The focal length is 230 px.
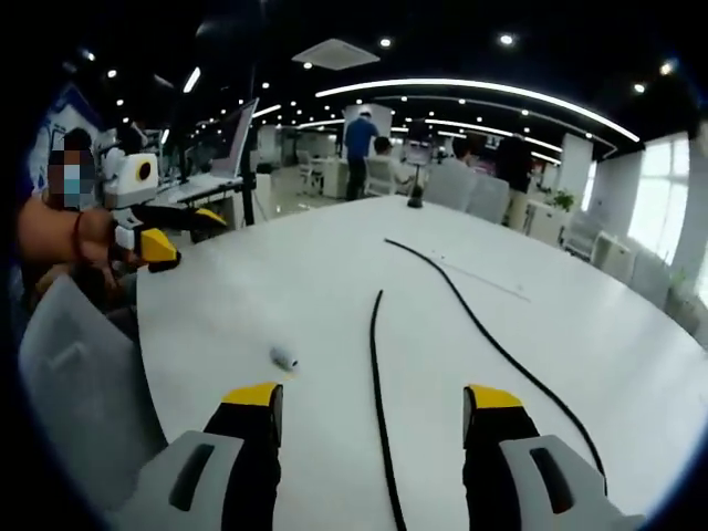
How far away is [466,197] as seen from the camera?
1116 millimetres

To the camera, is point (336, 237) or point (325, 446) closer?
point (325, 446)

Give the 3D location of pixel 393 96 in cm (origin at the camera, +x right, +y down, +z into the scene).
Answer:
(69.6, -446.7, 455.1)

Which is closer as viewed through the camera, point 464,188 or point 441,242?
point 441,242

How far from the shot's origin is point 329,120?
5.281m

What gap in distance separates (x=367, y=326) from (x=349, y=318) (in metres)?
0.032

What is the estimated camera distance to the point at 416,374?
258 millimetres

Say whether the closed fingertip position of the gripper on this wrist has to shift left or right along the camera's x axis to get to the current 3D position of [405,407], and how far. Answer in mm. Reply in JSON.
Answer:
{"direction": "right", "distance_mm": 38}

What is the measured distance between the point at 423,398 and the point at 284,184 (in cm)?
561.2

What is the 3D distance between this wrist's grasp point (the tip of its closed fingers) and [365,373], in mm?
140

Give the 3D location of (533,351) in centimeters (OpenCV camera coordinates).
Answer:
(26.6, 11.8, 28.6)

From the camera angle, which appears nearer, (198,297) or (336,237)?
(198,297)

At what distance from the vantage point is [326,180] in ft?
13.727

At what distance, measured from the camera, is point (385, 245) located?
588 mm

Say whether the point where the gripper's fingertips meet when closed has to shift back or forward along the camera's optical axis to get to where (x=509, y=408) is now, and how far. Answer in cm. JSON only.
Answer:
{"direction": "back", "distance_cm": 5.3}

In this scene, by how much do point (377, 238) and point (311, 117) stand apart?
20.591ft

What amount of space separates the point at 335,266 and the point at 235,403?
40.3 centimetres

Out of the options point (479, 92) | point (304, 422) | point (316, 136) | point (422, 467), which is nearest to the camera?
point (422, 467)

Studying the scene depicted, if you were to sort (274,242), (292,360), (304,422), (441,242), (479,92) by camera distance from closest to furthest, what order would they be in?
1. (304,422)
2. (292,360)
3. (274,242)
4. (441,242)
5. (479,92)

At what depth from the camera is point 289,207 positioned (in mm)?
3708

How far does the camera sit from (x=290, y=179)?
4.986 m

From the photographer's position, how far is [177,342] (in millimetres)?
245

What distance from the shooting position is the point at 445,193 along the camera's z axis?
119.0 cm

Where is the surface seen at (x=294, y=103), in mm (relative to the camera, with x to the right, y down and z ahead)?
(-1816, -4462, 4639)

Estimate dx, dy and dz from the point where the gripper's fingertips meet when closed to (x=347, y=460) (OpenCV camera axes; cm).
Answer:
(-2.0, 10.4, 3.7)

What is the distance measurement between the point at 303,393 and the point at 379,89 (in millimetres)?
5937

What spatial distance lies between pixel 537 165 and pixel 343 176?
474.8 centimetres
